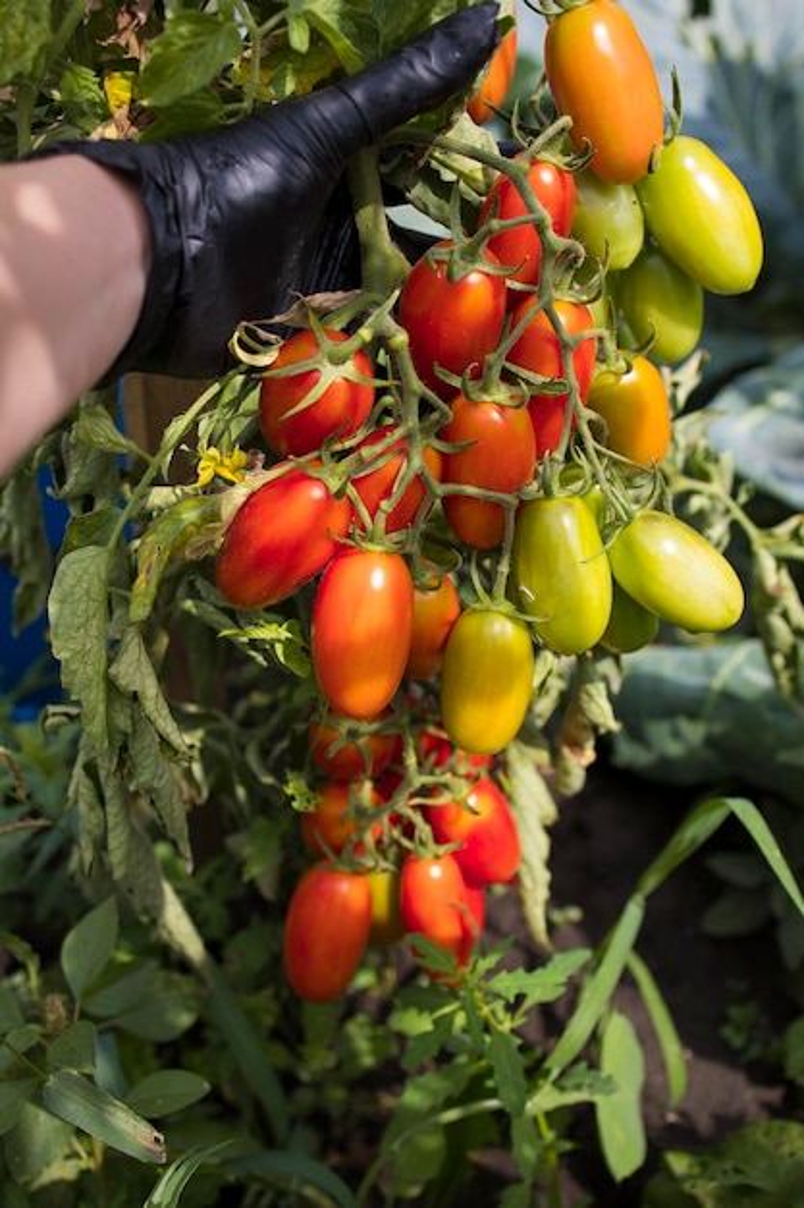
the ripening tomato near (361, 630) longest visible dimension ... 6.3 cm
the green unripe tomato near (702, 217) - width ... 4.1 cm
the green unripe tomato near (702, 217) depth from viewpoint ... 76.6 cm
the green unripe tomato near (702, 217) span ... 6.7 cm
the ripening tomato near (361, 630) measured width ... 3.8 cm
